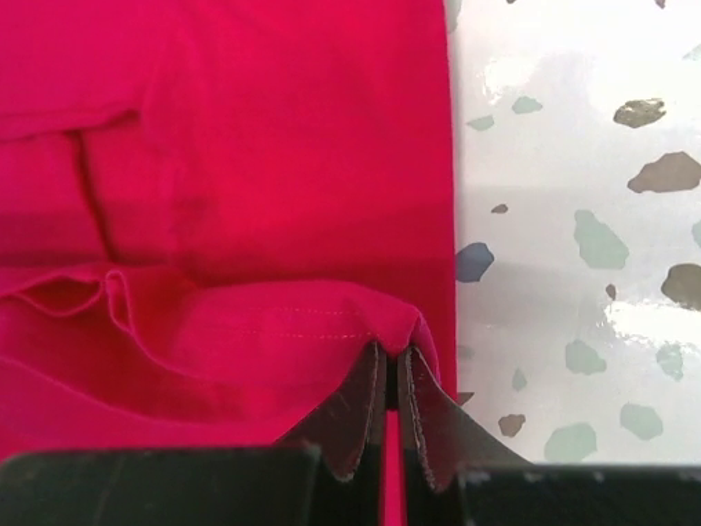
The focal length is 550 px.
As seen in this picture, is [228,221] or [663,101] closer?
[663,101]

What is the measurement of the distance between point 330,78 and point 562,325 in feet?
0.368

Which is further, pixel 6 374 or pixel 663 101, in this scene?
pixel 6 374

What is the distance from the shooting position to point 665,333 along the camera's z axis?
0.552 feet

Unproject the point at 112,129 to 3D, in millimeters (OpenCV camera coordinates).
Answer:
(-88, -49, 211)

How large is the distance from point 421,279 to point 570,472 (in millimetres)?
154

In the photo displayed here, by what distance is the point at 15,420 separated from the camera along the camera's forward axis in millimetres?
234

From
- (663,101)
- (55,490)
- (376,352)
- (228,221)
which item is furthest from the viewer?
(228,221)

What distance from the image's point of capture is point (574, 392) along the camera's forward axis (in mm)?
183

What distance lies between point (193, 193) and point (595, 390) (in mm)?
160

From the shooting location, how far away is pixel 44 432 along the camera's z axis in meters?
0.232

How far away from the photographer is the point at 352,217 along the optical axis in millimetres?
187

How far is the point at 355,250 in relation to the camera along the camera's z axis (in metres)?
0.190

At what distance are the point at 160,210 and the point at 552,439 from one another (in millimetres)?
169

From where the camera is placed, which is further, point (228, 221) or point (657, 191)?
point (228, 221)

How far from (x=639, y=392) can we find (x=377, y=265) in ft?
0.329

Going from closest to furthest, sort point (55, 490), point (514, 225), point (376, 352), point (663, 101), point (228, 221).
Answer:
point (55, 490)
point (376, 352)
point (663, 101)
point (514, 225)
point (228, 221)

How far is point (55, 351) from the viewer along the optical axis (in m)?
0.200

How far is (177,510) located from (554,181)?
160 millimetres

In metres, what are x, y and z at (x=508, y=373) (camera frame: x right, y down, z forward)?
(0.057, 0.040, 0.190)

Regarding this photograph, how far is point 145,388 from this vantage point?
0.203 m

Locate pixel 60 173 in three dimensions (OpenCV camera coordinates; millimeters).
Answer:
(-113, -35, 222)

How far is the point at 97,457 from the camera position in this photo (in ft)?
0.114
